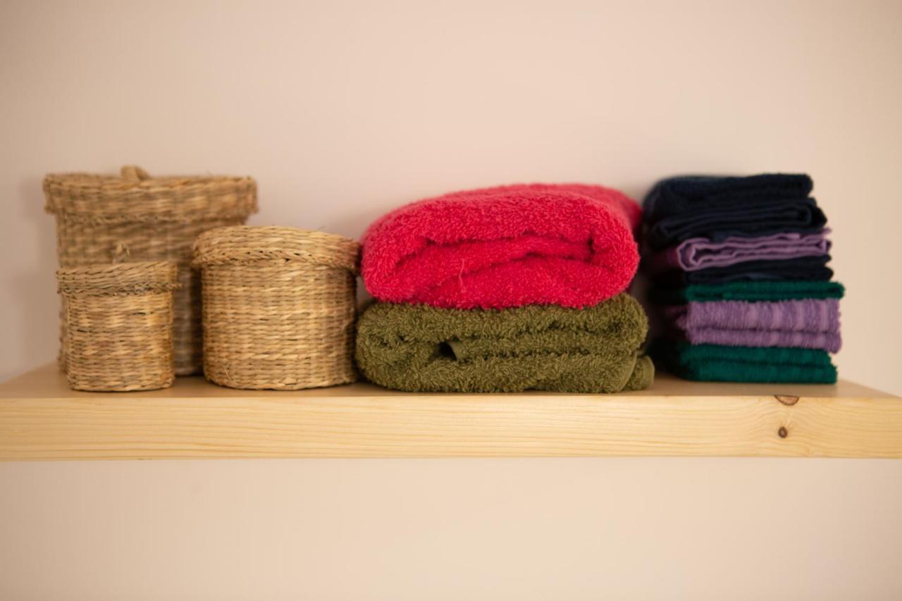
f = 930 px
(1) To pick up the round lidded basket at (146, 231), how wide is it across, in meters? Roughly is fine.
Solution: 0.21
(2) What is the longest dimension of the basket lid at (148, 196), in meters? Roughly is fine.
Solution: 0.20
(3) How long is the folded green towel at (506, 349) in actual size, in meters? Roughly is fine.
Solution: 0.27
